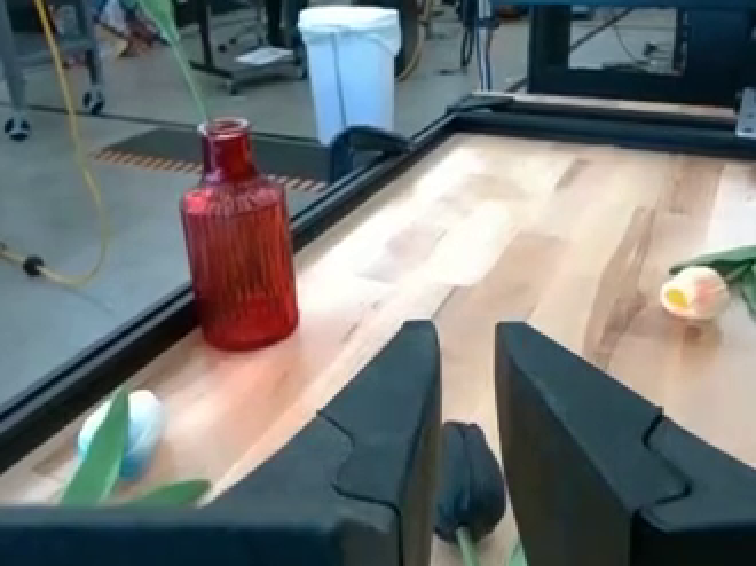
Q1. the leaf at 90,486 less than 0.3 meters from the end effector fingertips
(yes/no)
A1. yes

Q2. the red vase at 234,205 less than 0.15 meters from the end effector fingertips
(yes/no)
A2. no

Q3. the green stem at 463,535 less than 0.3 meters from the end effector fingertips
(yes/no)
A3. yes

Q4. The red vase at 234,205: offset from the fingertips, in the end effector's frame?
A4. 0.101 meters to the left, 0.073 meters down and 0.283 meters forward

